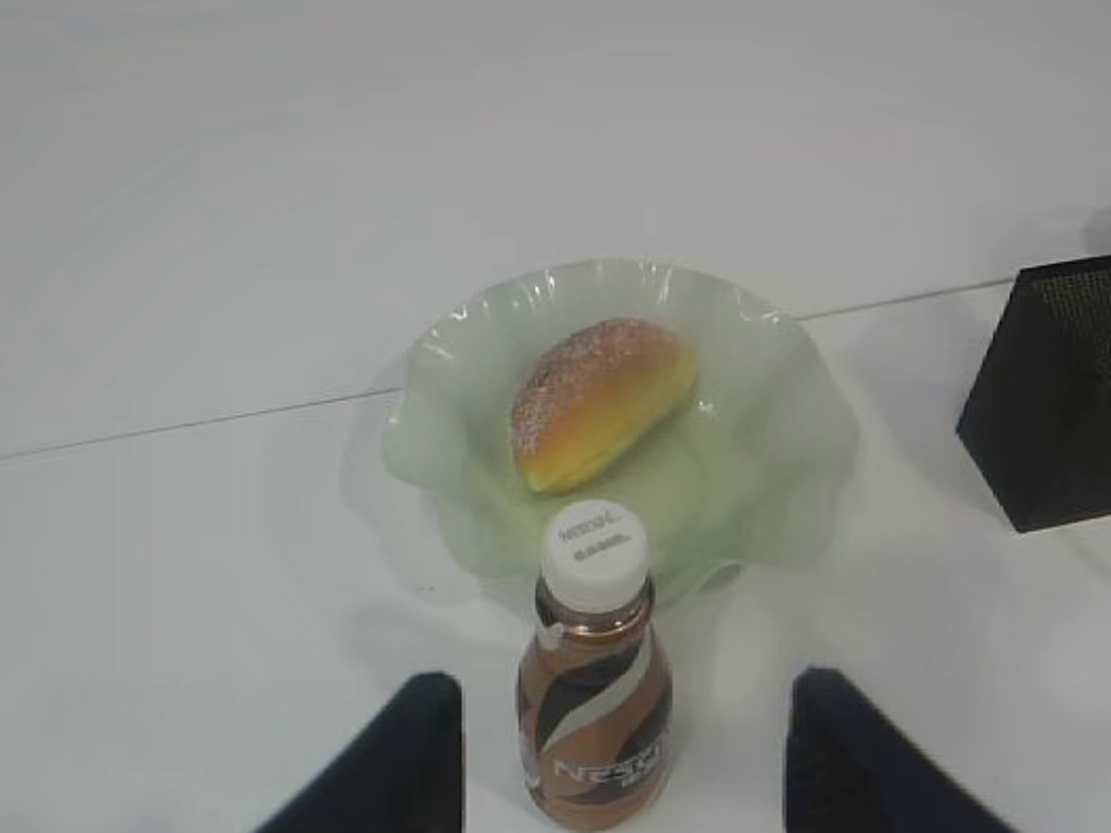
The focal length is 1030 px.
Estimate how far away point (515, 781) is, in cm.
42.8
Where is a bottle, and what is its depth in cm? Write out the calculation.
Position in the image: (593, 684)
Edge pixels: (521, 665), (667, 665)
Size in pixels = 667 - 521 = 146 px
Physical size ~ 5.0 cm
Distance from the camera = focal length * physical size / size in pixels = 1030 * 5.0 / 146 = 35.3 cm
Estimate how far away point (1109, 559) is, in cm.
50.3
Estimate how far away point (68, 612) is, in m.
0.476
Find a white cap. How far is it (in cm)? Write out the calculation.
Position in the image: (593, 568)
Edge pixels: (595, 500), (595, 612)
Size in pixels = 612 - 500 = 112 px
Physical size ~ 3.3 cm
Distance from the camera = focal length * physical size / size in pixels = 1030 * 3.3 / 112 = 30.3 cm
